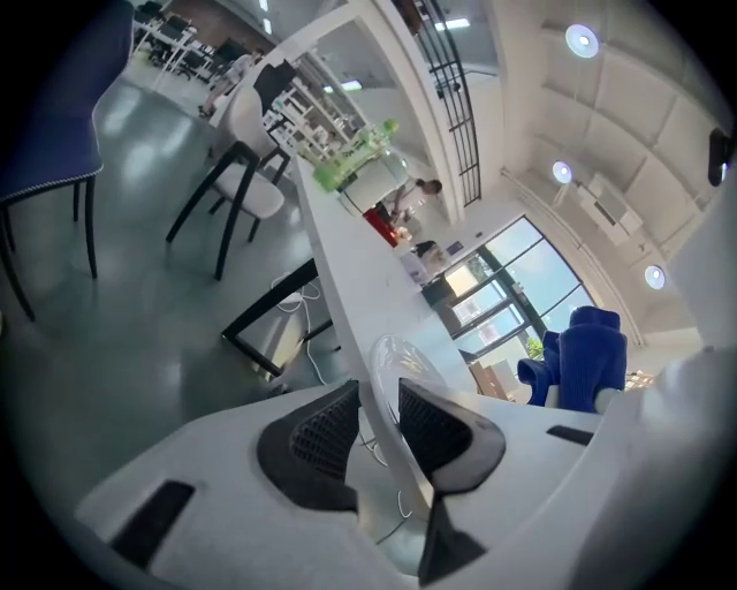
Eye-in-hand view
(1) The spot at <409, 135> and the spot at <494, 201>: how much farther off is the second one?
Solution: 4 ft
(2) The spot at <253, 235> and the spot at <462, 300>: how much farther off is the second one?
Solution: 12 ft
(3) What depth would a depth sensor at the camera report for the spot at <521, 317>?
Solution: 12 ft
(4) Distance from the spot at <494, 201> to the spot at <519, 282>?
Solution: 9 ft
